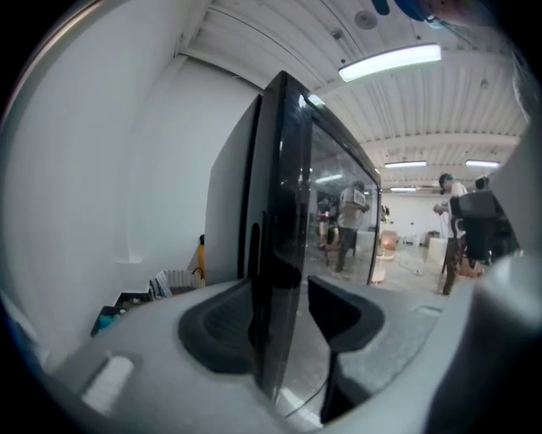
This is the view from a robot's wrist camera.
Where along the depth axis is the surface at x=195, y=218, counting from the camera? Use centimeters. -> The depth is 122.5 cm.
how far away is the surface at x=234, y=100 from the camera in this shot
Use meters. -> Somewhere near 1.414 m.
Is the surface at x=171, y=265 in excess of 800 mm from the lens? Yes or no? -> yes
